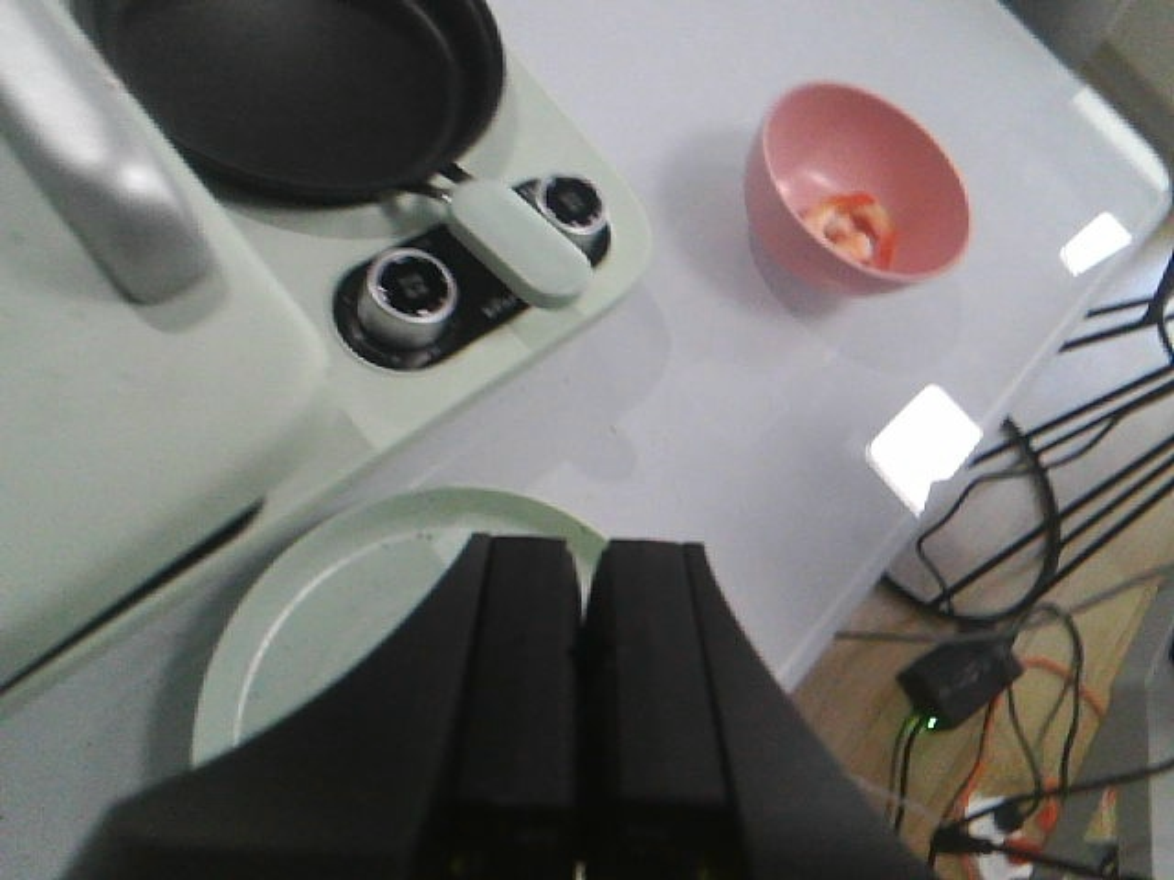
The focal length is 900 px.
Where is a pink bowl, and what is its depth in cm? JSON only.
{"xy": [833, 138], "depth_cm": 53.4}
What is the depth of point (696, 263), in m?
0.496
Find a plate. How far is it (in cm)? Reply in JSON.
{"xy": [343, 585], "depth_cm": 34.7}
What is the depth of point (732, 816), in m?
0.069
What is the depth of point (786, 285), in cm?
51.3
